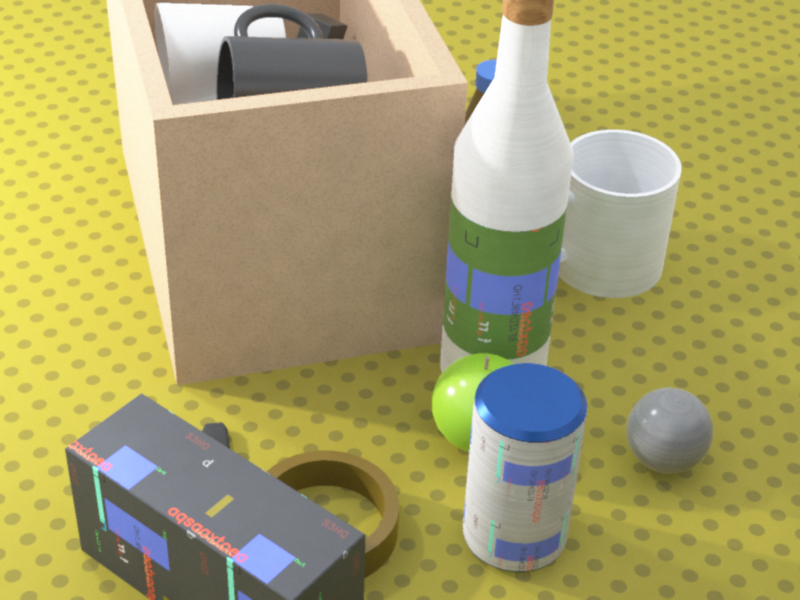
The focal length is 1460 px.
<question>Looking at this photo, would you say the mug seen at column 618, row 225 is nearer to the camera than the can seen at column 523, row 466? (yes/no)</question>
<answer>no</answer>
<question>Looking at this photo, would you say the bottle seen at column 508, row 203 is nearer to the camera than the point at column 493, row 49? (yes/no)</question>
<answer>yes</answer>
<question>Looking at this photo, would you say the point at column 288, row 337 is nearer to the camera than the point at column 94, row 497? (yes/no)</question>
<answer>no</answer>
